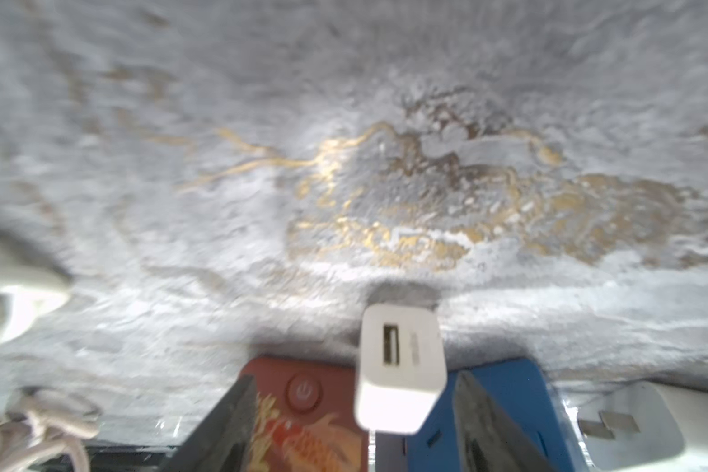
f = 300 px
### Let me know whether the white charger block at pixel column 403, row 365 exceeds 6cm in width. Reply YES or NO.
NO

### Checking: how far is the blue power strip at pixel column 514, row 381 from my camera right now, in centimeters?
11.7

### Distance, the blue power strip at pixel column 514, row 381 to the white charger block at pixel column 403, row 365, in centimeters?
5.6

